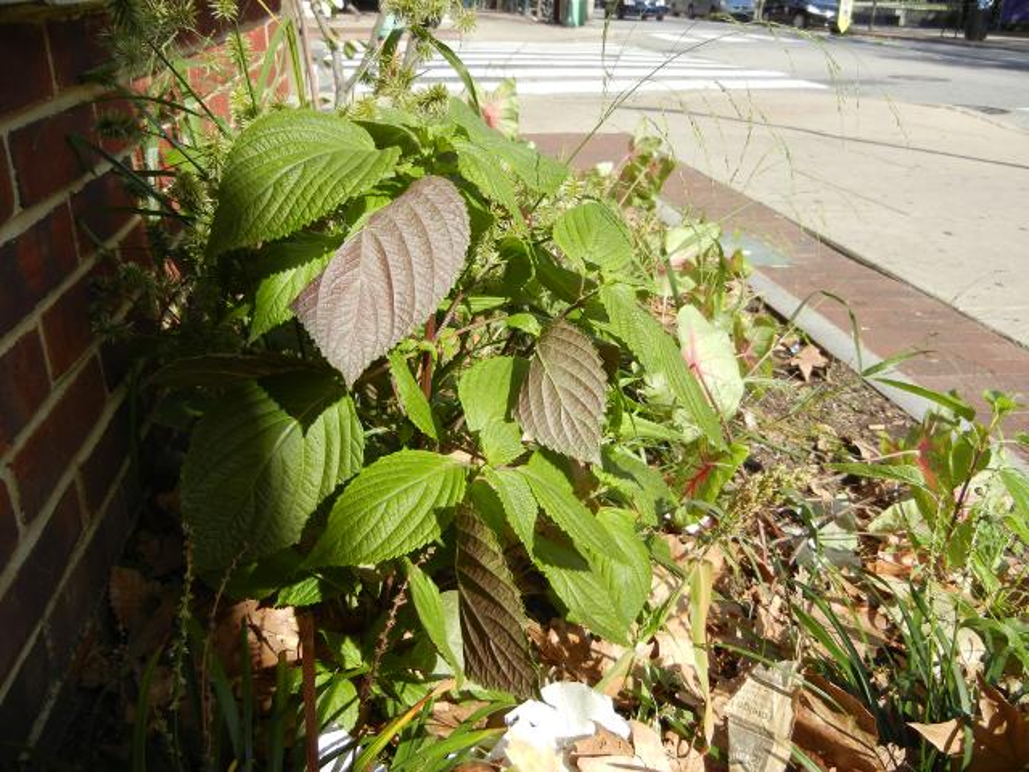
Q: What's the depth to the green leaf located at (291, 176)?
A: ~87.8 cm
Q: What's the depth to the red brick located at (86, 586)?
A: ~109.6 cm
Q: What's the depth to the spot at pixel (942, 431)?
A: ~132.9 cm
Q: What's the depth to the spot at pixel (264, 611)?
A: ~114.4 cm
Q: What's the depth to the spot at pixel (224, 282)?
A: ~105.8 cm
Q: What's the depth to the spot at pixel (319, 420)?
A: ~94.6 cm
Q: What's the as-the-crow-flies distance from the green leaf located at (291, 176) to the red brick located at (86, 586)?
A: ~40.3 cm
